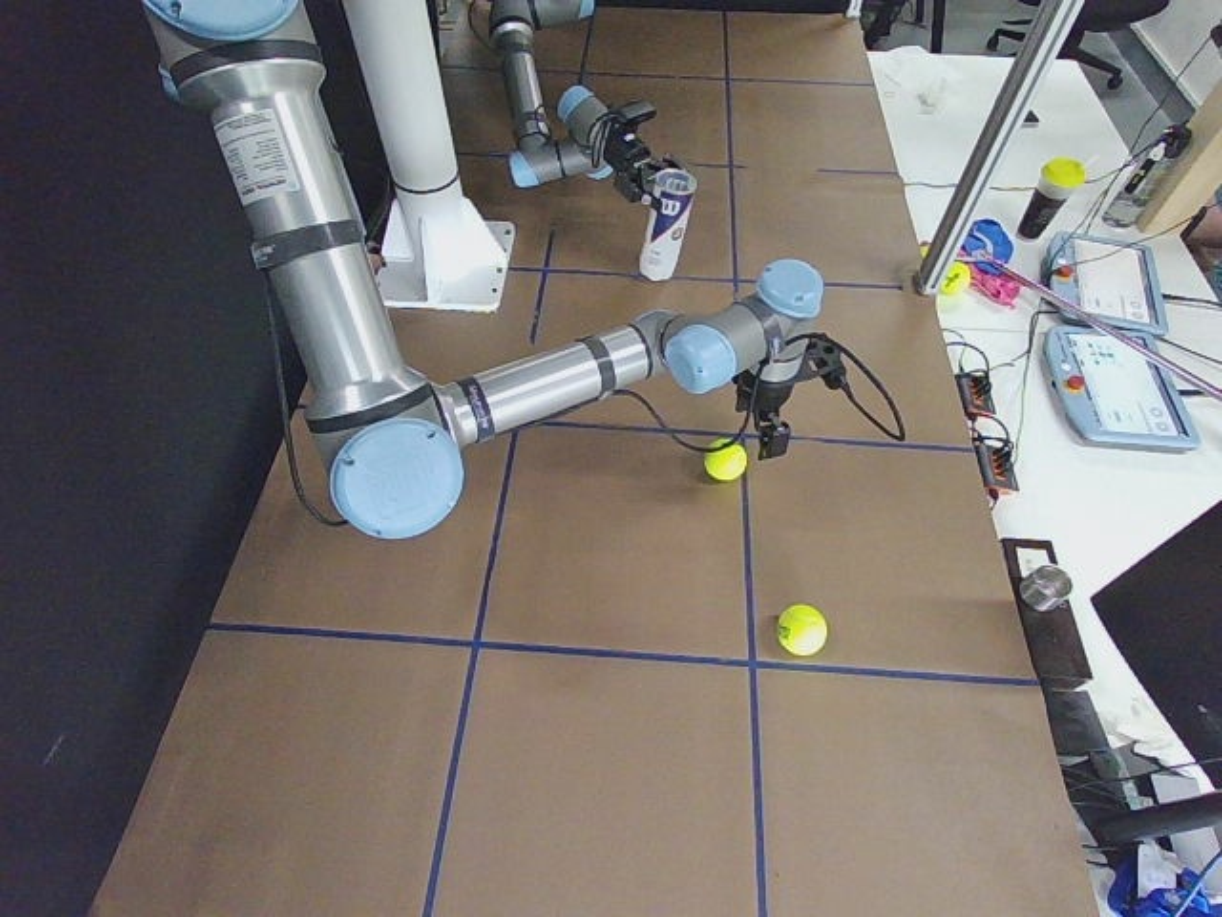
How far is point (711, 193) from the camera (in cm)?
162.7
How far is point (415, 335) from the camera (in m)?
1.37
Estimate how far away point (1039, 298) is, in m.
1.57
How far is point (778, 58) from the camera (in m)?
1.99
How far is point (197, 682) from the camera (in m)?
0.99
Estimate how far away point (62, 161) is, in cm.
78.6
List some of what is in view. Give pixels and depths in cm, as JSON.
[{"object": "blue cloth", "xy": [988, 243], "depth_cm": 167.1}, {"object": "dark bottle yellow lid", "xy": [1060, 174], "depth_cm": 156.0}, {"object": "aluminium frame post", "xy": [1047, 35], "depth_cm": 102.3}, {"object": "black computer monitor", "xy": [1165, 616], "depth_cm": 88.6}, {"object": "spare tennis balls on desk", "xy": [955, 281], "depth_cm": 155.3}, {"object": "metal cup", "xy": [1041, 589], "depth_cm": 107.9}]
